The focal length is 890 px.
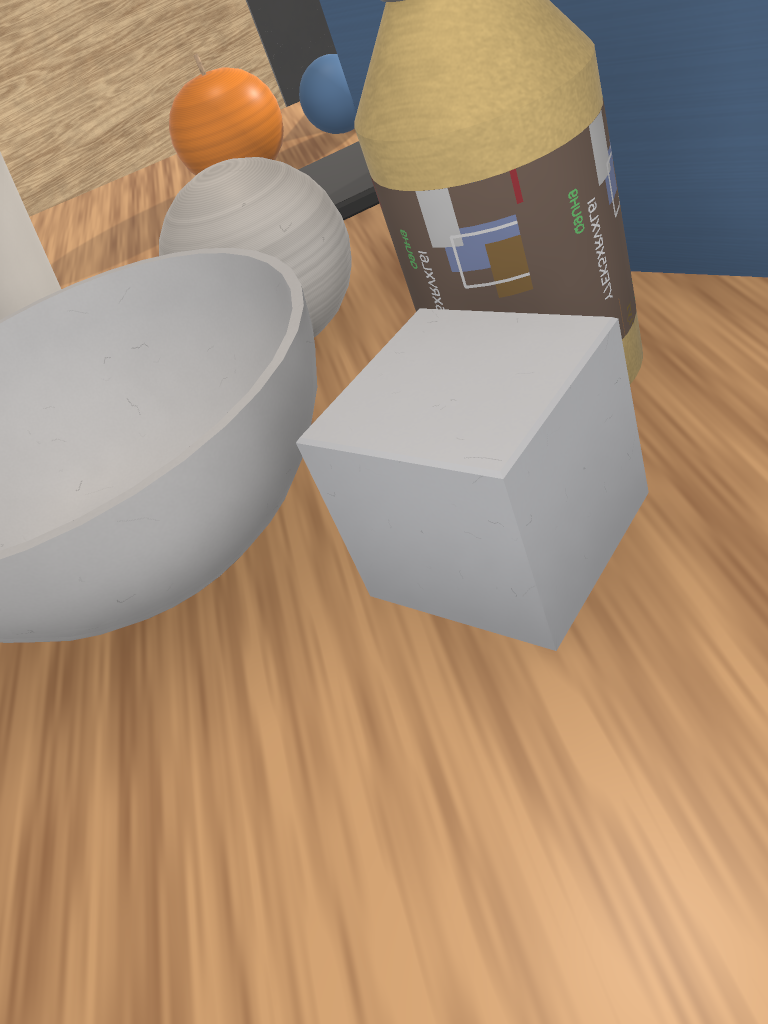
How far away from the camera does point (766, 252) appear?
0.260 metres

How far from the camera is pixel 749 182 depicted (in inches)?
9.79

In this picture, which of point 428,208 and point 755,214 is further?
point 755,214

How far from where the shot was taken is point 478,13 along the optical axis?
0.624ft

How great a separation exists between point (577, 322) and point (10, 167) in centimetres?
353.5

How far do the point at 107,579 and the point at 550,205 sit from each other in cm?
13.1

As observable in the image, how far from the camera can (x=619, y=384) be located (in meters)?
0.189

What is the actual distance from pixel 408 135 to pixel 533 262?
0.136ft

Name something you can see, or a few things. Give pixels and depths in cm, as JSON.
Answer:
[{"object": "bowl", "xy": [130, 412], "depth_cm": 29.4}]

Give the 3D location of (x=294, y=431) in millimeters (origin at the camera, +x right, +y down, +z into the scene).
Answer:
(-21, -19, 213)

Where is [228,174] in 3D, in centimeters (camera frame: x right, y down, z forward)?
(-5.0, -10.9, 28.7)

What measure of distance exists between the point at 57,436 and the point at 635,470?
0.185 metres

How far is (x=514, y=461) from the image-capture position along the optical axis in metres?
0.160

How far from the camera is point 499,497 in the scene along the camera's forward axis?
0.162 m

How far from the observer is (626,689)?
17.6 centimetres

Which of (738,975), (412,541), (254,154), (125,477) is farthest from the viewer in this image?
(254,154)

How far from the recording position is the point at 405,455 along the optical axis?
0.170 m

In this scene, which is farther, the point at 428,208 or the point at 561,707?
the point at 428,208
